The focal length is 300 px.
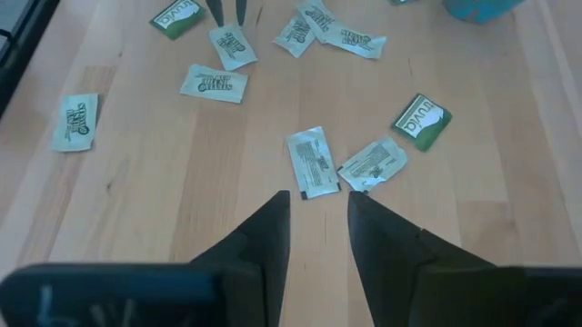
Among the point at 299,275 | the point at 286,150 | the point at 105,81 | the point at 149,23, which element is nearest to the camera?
the point at 299,275

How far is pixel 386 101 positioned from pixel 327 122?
0.064 metres

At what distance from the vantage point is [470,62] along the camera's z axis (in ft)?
1.017

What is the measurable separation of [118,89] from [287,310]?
260 millimetres

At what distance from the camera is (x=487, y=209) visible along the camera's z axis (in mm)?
251

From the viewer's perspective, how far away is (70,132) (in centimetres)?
27.2

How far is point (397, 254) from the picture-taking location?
0.067m

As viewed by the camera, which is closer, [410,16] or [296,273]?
[296,273]

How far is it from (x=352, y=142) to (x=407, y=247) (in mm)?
214

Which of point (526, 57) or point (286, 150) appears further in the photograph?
point (526, 57)

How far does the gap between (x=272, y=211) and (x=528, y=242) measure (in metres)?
0.259

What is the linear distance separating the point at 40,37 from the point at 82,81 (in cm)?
8.8

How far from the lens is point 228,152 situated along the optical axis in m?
0.267

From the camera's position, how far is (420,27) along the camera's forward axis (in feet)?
1.073

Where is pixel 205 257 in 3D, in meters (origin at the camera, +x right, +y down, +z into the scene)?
(-0.018, 0.019, 0.060)

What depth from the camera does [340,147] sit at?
27.1 centimetres

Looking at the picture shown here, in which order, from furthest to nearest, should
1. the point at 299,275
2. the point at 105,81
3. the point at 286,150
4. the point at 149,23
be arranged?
the point at 149,23, the point at 105,81, the point at 286,150, the point at 299,275

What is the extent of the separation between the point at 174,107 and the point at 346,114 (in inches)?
6.56

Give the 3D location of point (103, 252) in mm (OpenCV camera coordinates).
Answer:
(-150, 71, 234)

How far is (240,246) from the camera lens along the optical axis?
6.4 cm

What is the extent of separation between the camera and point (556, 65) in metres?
0.310

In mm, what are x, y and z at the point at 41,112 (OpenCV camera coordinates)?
(-240, -49, 281)

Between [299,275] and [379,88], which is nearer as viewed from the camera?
[299,275]
